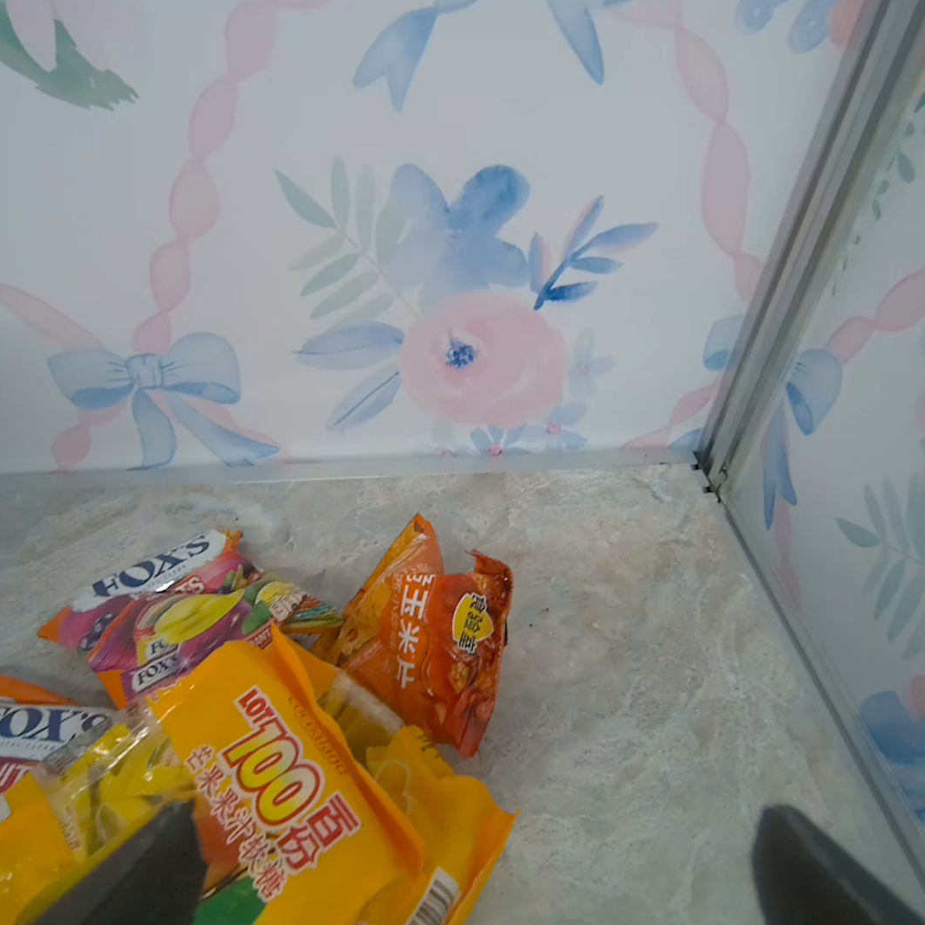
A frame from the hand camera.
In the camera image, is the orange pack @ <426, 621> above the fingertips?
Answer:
yes
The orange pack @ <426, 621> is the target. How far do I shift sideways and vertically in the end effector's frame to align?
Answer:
0.025 m left / 0.116 m down
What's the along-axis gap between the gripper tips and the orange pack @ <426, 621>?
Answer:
0.205 m
